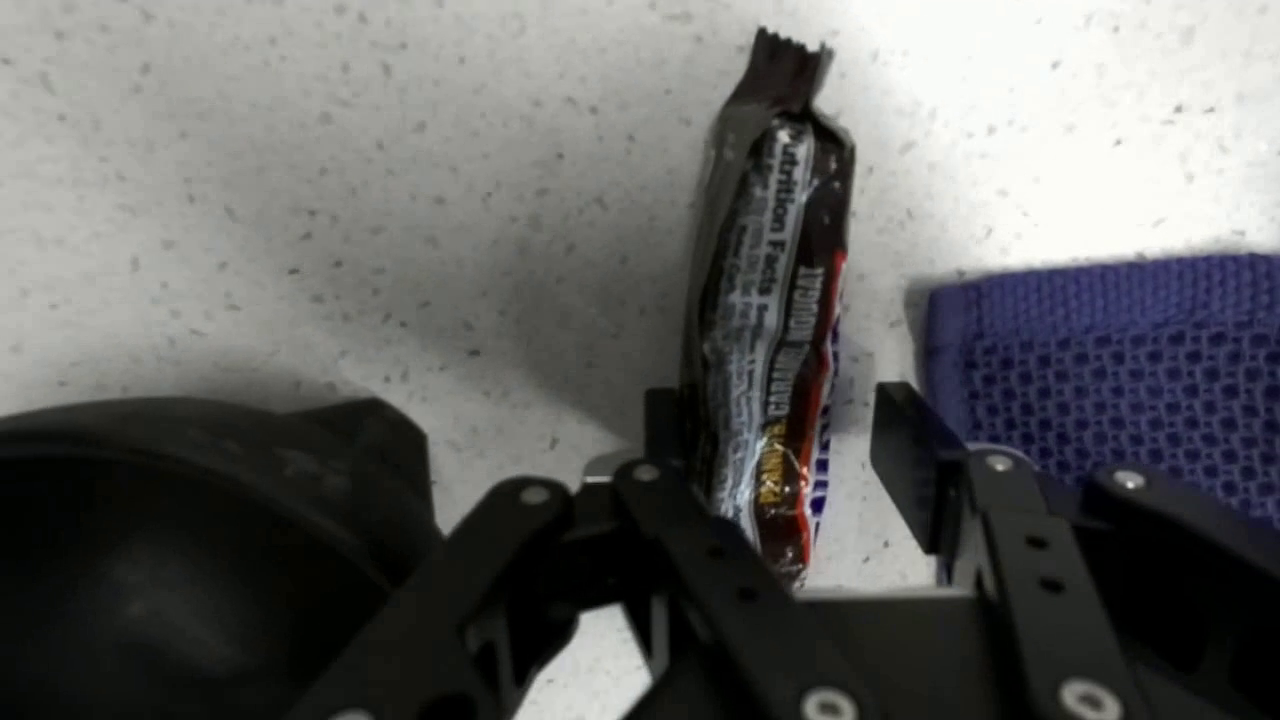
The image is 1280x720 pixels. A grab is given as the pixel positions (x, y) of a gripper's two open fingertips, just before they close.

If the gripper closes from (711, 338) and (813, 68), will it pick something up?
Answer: No

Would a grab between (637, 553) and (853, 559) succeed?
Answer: No

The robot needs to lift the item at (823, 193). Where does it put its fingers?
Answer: [[631, 314], [881, 311]]

